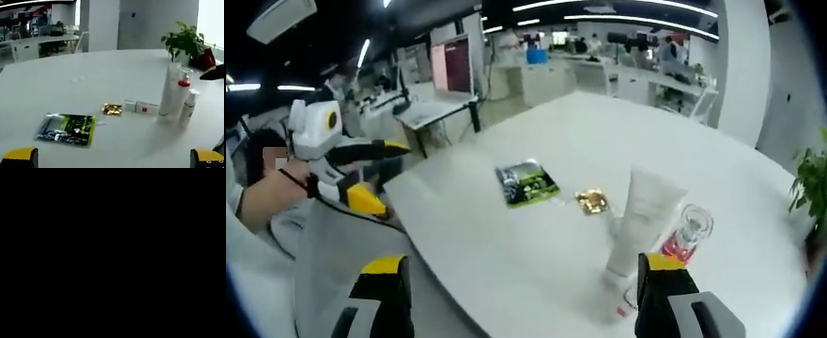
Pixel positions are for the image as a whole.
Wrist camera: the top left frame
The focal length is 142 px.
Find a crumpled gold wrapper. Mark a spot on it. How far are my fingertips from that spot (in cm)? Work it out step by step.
Where the fingertips would meet: pixel (111, 141), depth ≈ 12.4 cm
Crumpled gold wrapper: pixel (112, 109), depth ≈ 46.9 cm
Ahead = object depth - fingertip depth = 46.9 - 12.4 = 34.5 cm
Right of the fingertips ≈ -0.6 cm
Down from the fingertips ≈ 2.5 cm
Distance = √(ahead² + right² + down²) = √(34.5² + (-0.6)² + 2.5²) = 34.6 cm
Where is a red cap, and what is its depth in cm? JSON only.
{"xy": [184, 77], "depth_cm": 37.2}
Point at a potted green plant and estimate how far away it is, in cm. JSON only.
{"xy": [187, 44], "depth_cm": 93.1}
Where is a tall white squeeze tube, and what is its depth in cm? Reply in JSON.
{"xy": [170, 91], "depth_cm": 36.1}
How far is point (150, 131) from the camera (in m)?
0.378
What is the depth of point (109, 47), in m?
3.182
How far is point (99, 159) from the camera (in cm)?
28.6
